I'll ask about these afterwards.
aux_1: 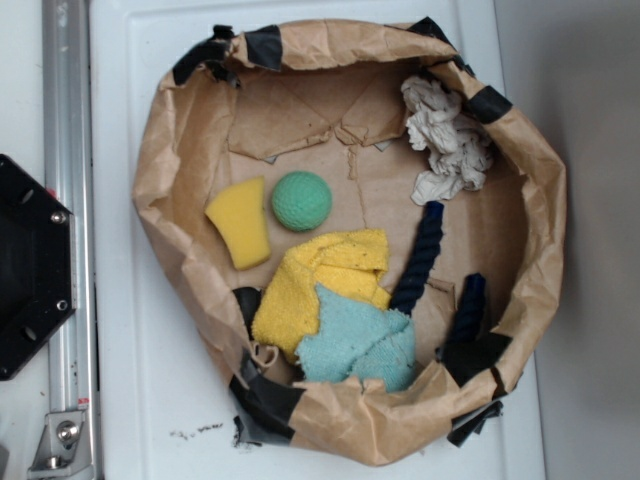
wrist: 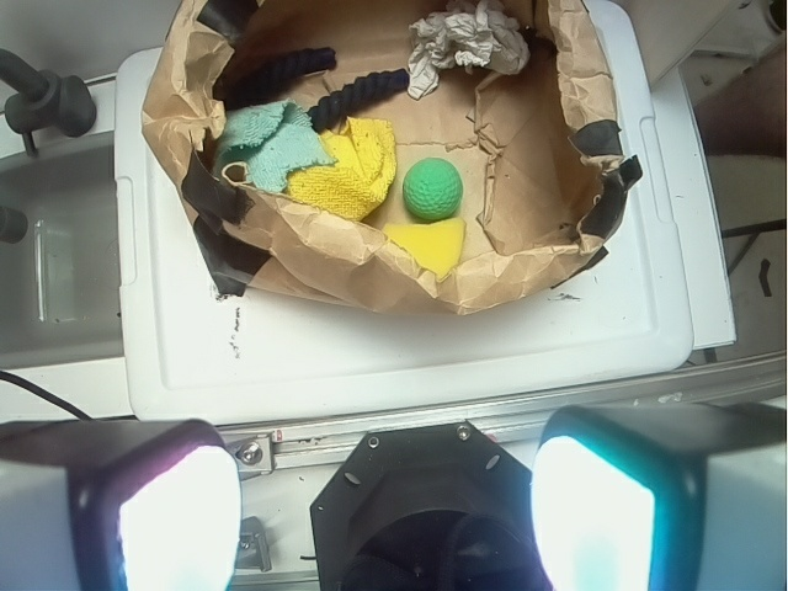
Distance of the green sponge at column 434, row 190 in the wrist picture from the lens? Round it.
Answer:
about 26 cm
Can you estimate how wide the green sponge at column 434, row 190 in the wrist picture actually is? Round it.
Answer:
about 4 cm
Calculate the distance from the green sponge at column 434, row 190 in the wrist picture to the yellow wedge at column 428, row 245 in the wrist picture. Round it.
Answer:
about 4 cm
